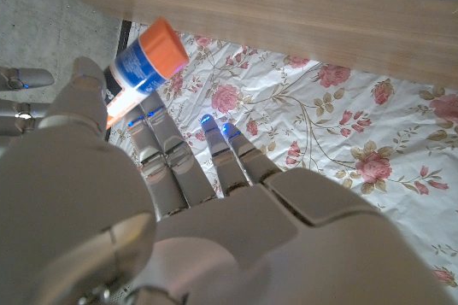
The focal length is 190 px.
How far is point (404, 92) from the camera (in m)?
0.381
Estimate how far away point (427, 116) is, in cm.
36.2
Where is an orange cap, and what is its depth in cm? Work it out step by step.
Position in the image: (163, 48)
Edge pixels: (149, 59), (178, 37)
Apparent span = sqrt((178 - 149)^2 + (59 - 37)^2) = 36 px
Actual span: about 1.9 cm
Distance from the camera = focal length * actual span / apparent span = 190 * 1.9 / 36 = 10.0 cm
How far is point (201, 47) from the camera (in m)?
0.599
